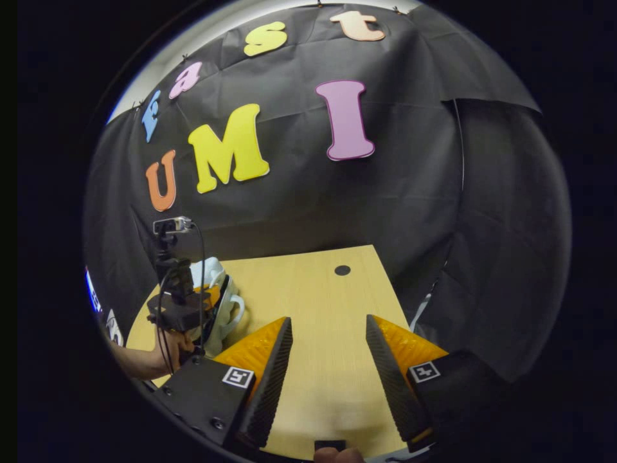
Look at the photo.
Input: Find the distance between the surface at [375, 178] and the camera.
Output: approx. 71.8 centimeters
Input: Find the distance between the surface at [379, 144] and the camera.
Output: approx. 65.8 centimeters
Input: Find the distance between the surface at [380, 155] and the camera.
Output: approx. 67.8 centimeters
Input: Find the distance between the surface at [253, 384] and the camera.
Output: approx. 6.8 centimeters
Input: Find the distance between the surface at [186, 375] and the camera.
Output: approx. 6.1 centimeters
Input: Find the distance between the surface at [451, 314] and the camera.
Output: approx. 82.7 centimeters
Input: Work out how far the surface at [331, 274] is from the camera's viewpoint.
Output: approx. 71.8 centimeters
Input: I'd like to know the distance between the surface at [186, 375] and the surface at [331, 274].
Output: approx. 67.8 centimeters
